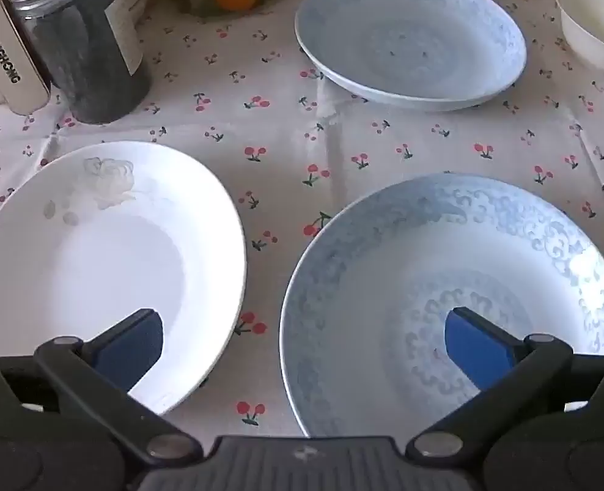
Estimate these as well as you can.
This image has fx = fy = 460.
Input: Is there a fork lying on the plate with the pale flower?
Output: No, there isn't.
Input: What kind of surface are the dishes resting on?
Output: They are on a table covered with a pale cloth that has a small red cherry print.
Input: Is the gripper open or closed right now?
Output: It is open.
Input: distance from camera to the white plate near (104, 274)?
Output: 24.2cm
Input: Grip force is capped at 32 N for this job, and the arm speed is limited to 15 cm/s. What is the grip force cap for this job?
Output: The grip force is capped at 32 N.
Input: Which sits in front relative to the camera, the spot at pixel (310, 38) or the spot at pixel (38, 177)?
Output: The spot at pixel (38, 177)
